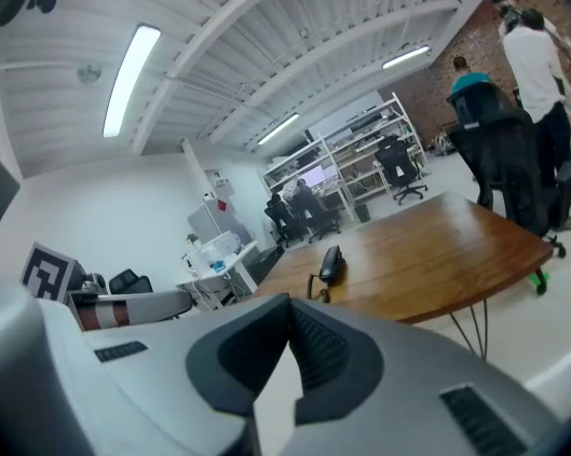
Compute the depth of the handset at (329, 261) in camera coordinates. Give it in m. Return JSON.
Answer: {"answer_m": 0.53}
How far is the surface at (311, 196) from me, looking through this camera (m)? Return JSON.
Answer: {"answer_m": 2.43}
Measured from the camera, is the surface at (316, 92) farther than the surface at (340, 273)? Return JSON.
Answer: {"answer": true}
Give the depth of the surface at (323, 65) relative to the camera. Give it in m. Return JSON.
Answer: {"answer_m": 1.96}
Tell me the distance from the viewpoint to the surface at (262, 204). Give it in m. Return JSON.
Answer: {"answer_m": 3.79}
